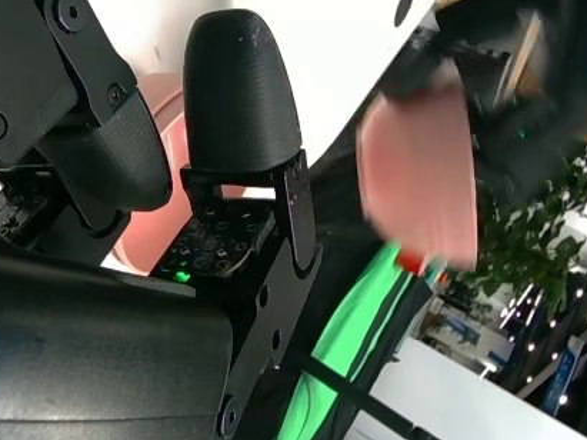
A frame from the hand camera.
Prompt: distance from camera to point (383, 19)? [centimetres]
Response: 66.6

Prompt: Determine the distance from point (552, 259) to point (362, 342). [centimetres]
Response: 258.6

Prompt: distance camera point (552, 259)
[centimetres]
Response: 322.7

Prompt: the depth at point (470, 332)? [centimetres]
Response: 541.0

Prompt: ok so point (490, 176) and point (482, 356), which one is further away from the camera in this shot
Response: point (482, 356)

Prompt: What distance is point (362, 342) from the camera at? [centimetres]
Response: 99.0

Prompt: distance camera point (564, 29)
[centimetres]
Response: 26.4

